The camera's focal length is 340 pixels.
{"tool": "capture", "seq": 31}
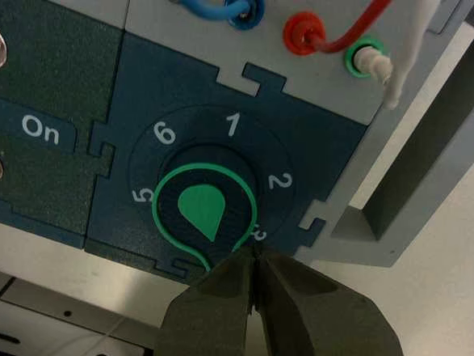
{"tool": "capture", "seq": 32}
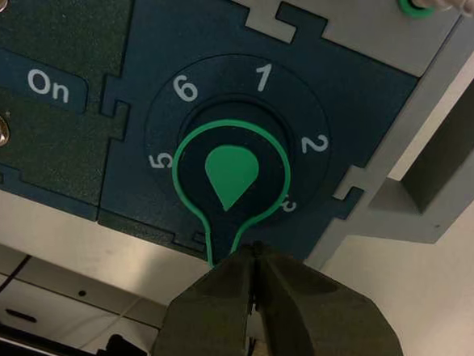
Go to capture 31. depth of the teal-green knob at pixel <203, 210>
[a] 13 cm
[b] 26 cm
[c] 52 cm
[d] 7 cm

[a] 13 cm

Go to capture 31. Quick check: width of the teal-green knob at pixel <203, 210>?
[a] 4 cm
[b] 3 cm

[a] 4 cm

